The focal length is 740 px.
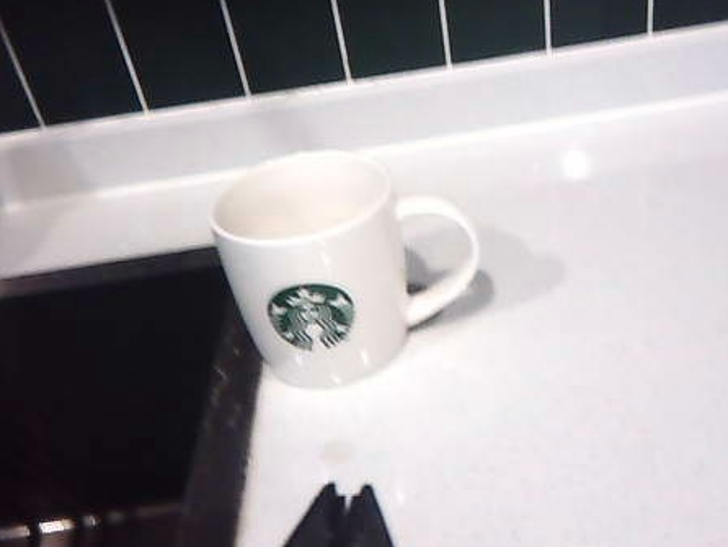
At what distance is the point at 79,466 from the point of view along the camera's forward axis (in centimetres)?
55.6

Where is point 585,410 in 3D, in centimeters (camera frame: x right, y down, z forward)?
(9.9, 6.1, 33.1)

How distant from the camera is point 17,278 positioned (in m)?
0.494

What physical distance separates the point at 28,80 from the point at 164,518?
13.24 inches

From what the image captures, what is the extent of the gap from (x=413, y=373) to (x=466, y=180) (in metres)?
0.196

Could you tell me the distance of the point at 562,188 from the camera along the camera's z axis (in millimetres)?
488

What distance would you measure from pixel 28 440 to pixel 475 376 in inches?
13.41

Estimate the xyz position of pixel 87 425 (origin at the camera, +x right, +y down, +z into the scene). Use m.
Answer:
(-0.188, 0.103, 0.534)

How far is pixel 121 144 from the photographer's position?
573 mm

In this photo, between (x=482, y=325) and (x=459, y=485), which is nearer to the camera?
(x=459, y=485)

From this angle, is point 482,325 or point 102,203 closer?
point 482,325

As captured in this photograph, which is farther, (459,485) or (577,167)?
(577,167)

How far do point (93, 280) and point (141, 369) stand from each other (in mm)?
71

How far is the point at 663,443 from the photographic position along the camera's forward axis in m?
0.309

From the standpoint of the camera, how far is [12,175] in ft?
1.929

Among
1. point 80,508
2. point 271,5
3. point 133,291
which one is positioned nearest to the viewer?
point 133,291

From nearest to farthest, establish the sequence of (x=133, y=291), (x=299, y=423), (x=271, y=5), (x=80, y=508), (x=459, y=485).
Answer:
(x=459, y=485) → (x=299, y=423) → (x=133, y=291) → (x=271, y=5) → (x=80, y=508)

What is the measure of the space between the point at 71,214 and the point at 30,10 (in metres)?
0.147

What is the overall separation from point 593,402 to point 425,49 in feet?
1.038

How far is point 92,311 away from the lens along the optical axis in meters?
0.483

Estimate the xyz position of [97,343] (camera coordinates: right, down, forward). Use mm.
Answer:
(-170, 44, 497)

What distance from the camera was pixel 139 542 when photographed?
22.24 inches

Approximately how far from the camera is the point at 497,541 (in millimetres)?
290
